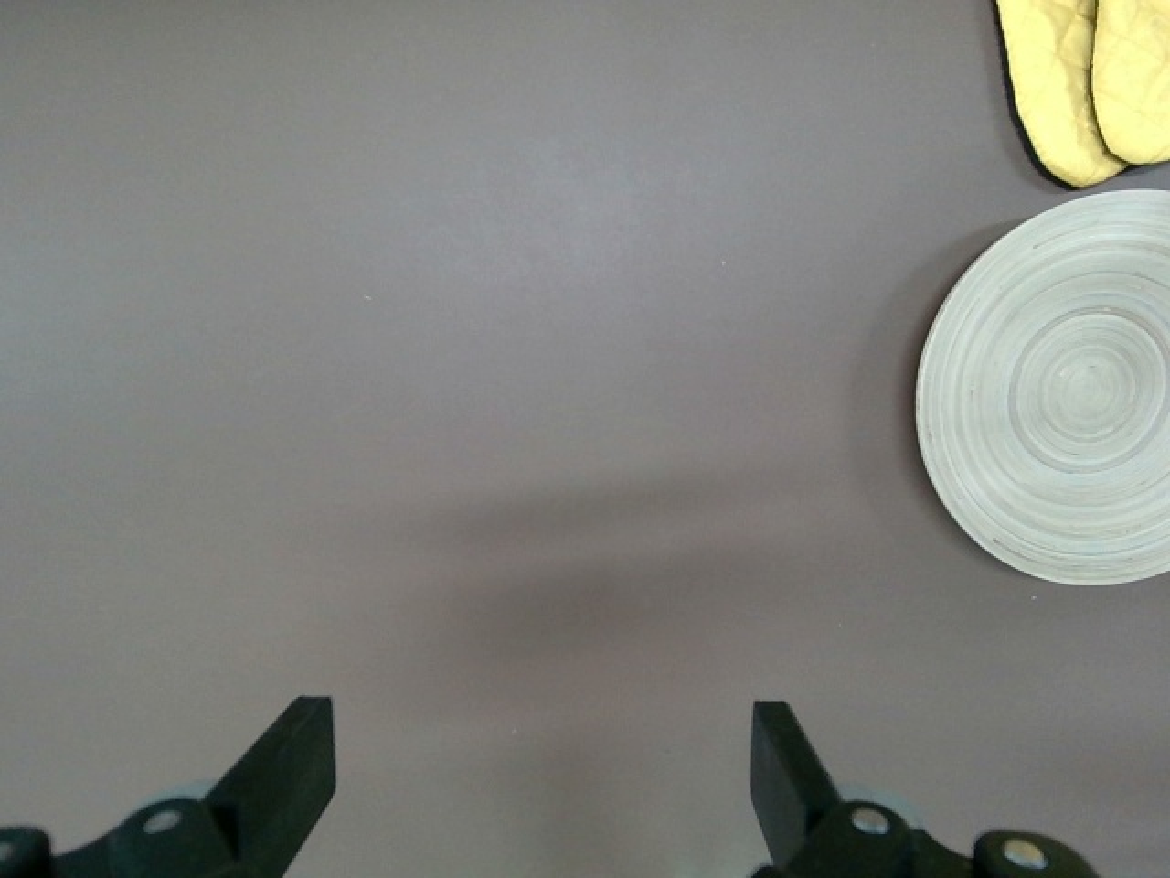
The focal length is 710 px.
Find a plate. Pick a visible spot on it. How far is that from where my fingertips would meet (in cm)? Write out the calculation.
Where the fingertips would meet: pixel (546, 715), depth ≈ 16.4 cm
Plate: pixel (1042, 406), depth ≈ 55.3 cm
Forward = object depth - fingertip depth = 55.3 - 16.4 = 38.9 cm
Right of the fingertips ≈ 36.6 cm
Down from the fingertips ≈ -9.4 cm
Distance = sqrt(forward^2 + right^2 + down^2) = sqrt(38.9^2 + 36.6^2 + (-9.4)^2) = 54.2 cm
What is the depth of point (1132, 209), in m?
0.520
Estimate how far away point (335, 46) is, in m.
0.525
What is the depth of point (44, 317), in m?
0.559
